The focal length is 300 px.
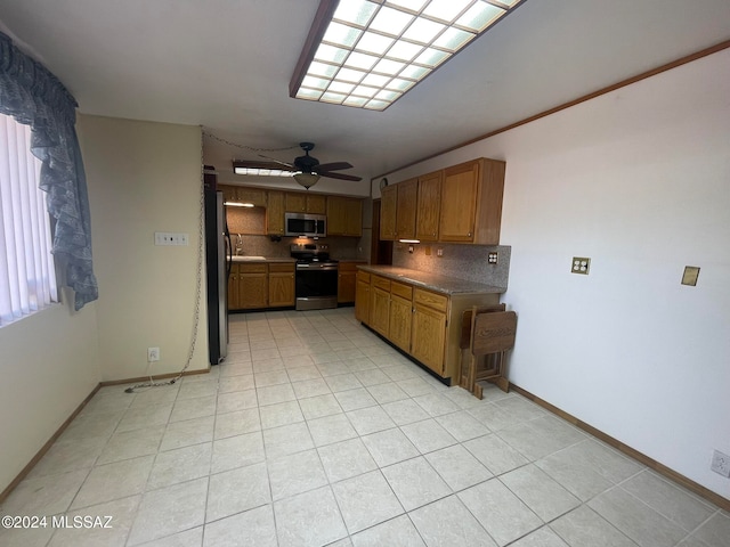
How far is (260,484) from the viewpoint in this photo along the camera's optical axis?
160cm

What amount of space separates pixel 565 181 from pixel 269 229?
14.2ft

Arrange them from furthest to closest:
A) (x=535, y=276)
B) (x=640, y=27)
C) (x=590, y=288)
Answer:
(x=535, y=276) > (x=590, y=288) > (x=640, y=27)

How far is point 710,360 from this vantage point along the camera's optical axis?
1585 millimetres

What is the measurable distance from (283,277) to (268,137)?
259 cm

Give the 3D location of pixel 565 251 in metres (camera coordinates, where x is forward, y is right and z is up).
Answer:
(2.26, 1.53, 0.17)

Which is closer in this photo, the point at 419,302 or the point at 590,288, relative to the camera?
the point at 590,288

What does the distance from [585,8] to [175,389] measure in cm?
364

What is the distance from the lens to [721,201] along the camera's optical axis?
1531 mm

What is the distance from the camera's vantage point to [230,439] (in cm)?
195

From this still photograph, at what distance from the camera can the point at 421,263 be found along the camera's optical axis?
4.08 m

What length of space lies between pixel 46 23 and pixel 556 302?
3.49 meters

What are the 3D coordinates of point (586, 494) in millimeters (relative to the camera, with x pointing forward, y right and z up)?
(1606, 1205, -1199)

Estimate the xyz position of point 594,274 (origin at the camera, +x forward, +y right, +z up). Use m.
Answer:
(2.08, 1.62, 0.00)

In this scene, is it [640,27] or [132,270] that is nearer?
[640,27]

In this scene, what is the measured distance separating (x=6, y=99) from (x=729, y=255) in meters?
3.60

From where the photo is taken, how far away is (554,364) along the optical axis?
2.35 metres

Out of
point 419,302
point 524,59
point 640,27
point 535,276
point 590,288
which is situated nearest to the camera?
point 640,27

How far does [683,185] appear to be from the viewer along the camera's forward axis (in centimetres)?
166

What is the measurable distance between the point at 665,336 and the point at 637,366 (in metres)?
0.26

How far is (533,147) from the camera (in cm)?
247

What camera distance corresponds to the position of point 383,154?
375 cm

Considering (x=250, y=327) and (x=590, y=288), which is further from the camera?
(x=250, y=327)
